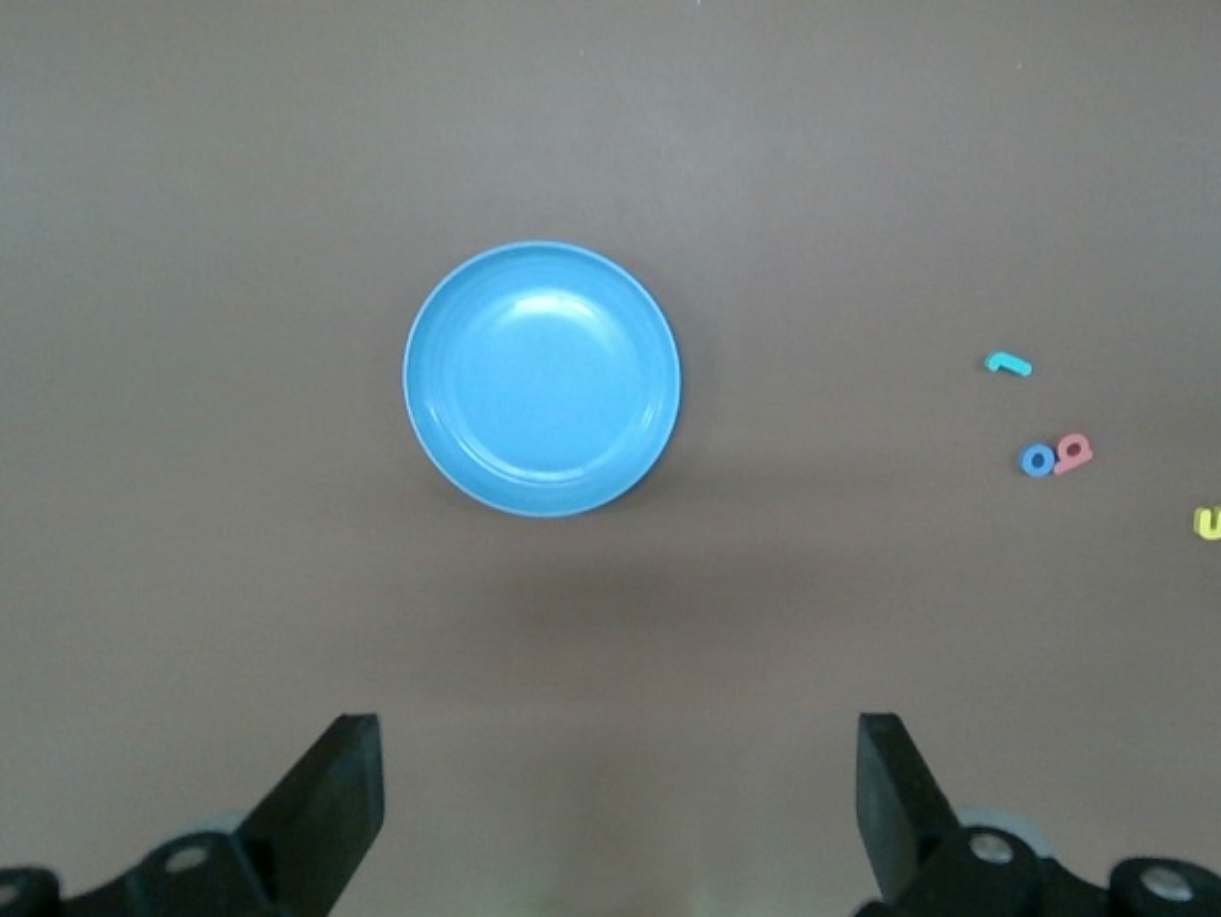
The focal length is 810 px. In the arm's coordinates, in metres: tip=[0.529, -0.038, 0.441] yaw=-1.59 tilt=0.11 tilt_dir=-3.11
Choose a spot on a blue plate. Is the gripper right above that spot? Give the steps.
Blue plate: pixel (538, 363)
Going straight down, the gripper lands at: (655, 393)
Error right in the picture ~ -0.085 m
Error up in the picture ~ 0.022 m
Picture right, in the arm's axes = (cos(yaw), sin(yaw)) = (cos(-1.59), sin(-1.59)) = (-0.019, -1.000)
Picture up, in the arm's axes = (-sin(yaw), cos(yaw)) = (1.000, -0.019)
Move = error right * picture right + error up * picture up = -0.085 * (-0.019, -1.000) + 0.022 * (1.000, -0.019) = (0.024, 0.085) m
Target = tip + move = (0.529, -0.038) + (0.024, 0.085) = (0.553, 0.047) m
Distance to move = sqrt(0.024**2 + 0.085**2) = 0.088 m
Lined up (within 0.02 m)? 0.088 >= 0.02, so no
